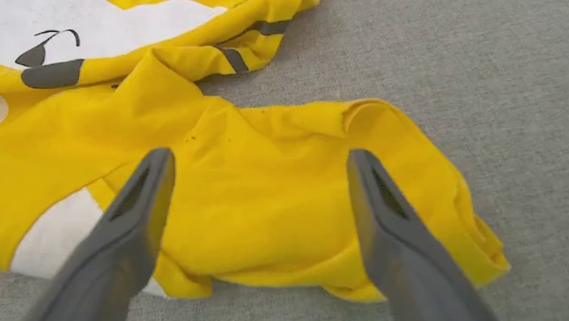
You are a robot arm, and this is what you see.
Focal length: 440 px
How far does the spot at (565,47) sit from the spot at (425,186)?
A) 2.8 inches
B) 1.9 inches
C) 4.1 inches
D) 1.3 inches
C) 4.1 inches
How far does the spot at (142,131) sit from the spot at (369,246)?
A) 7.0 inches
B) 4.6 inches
B) 4.6 inches
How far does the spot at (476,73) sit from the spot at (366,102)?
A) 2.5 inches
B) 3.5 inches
A) 2.5 inches
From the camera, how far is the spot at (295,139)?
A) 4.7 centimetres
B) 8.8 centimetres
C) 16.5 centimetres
C) 16.5 centimetres
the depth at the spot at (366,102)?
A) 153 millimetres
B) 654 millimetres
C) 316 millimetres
A) 153 millimetres
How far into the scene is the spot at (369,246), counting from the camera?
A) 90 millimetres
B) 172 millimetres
A) 90 millimetres
